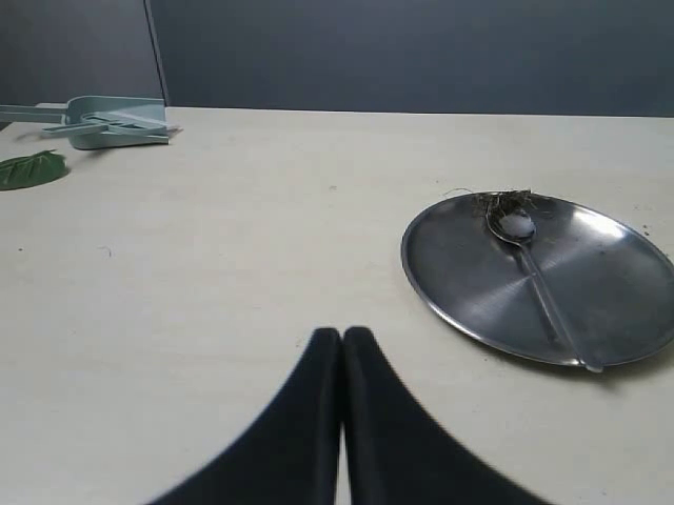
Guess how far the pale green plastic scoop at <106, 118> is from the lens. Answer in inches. 24.5 inches.
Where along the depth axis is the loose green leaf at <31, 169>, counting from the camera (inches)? 20.9 inches.
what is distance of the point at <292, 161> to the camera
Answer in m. 0.561 meters.
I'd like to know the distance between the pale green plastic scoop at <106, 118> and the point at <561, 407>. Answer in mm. 564 millimeters.
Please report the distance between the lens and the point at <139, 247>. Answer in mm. 432 millimeters.
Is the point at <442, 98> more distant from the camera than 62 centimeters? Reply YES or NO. YES.
